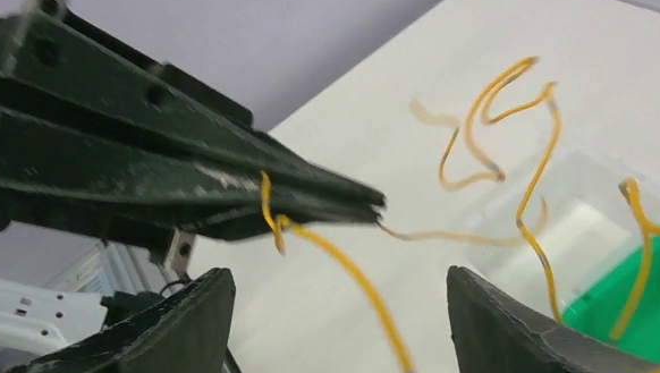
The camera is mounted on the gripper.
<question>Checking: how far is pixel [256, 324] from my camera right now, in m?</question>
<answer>Looks like 0.570 m.</answer>
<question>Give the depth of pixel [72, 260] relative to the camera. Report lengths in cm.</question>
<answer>Roughly 75.5 cm from the viewpoint.</answer>
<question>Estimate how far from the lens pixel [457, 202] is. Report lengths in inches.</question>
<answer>About 22.7 in.</answer>
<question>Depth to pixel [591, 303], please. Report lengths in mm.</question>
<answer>376 mm or so.</answer>
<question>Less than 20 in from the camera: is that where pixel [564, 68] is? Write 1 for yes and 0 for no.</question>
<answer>0</answer>
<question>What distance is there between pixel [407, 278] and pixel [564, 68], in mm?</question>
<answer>My estimate is 357 mm.</answer>
